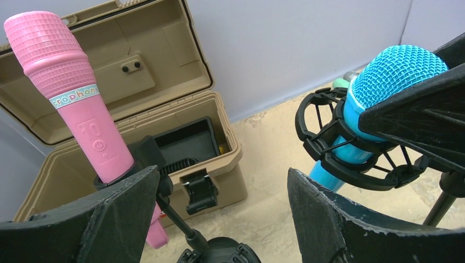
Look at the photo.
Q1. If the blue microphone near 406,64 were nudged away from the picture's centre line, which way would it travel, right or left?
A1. right

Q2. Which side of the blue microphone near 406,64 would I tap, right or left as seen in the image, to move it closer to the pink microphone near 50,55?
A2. right

